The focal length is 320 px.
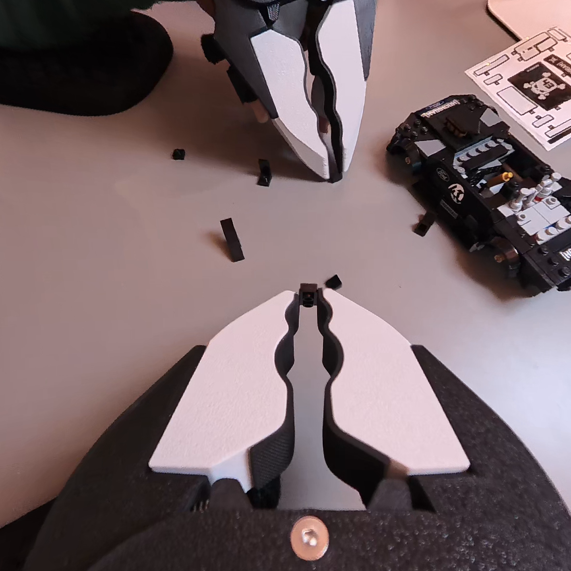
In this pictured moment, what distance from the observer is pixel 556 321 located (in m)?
0.182

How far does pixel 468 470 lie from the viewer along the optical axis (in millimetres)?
57

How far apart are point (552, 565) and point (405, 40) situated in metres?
0.394

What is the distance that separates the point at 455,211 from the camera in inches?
8.40

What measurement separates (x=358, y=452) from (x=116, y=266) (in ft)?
0.725

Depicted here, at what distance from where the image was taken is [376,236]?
0.224 meters

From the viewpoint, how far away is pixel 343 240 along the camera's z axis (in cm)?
22.5

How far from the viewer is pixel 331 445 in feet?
0.226

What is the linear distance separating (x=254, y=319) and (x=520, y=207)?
0.183 meters

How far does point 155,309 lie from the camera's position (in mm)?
216

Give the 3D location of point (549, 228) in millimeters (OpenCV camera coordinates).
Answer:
(160, -33, 186)

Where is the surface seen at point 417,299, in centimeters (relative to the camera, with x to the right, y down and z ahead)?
(8.5, 1.1, 19.9)

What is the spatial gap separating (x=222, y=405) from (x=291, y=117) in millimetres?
196

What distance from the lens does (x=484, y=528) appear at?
1.88 inches

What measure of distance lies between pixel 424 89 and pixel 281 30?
142 millimetres

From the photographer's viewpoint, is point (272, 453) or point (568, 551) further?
point (272, 453)

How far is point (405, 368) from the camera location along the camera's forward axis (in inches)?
3.28

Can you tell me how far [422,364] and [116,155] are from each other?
0.966 ft

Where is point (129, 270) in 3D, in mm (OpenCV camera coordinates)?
(-107, -8, 232)
